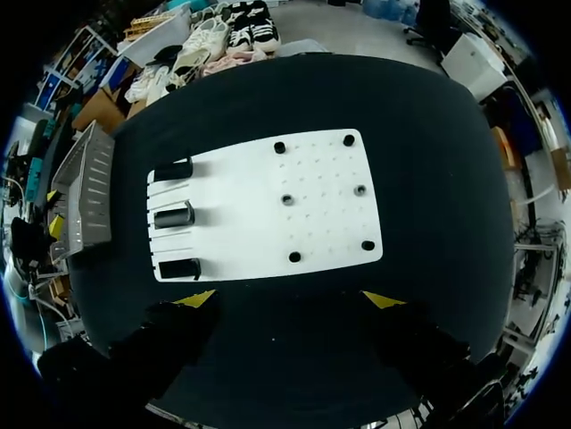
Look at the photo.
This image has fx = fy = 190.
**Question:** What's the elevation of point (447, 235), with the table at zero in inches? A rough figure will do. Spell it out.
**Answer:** Zero inches.

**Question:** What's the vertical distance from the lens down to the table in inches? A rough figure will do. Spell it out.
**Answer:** Eight inches.

